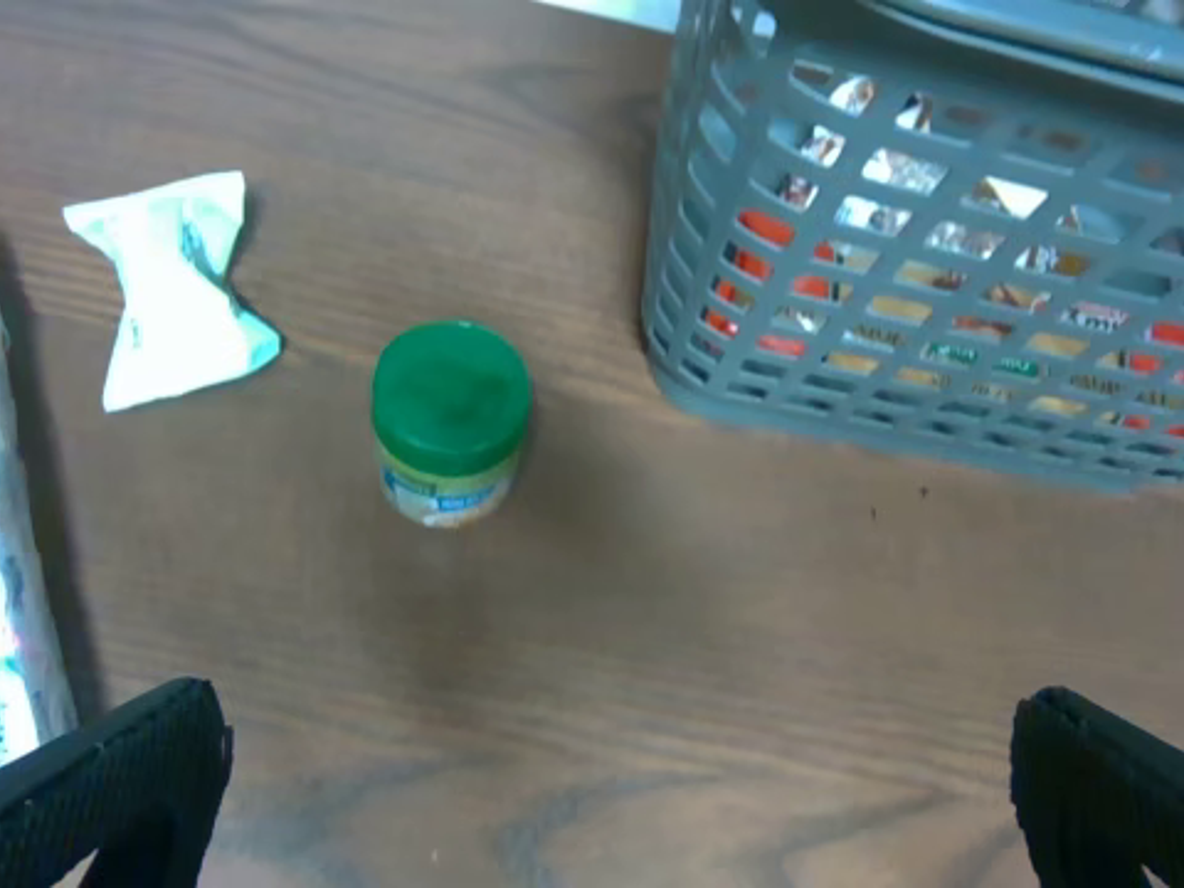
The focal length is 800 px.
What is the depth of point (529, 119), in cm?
53.7
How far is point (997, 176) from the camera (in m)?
0.257
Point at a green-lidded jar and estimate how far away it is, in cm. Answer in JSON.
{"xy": [450, 386], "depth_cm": 33.4}
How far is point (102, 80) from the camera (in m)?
0.475
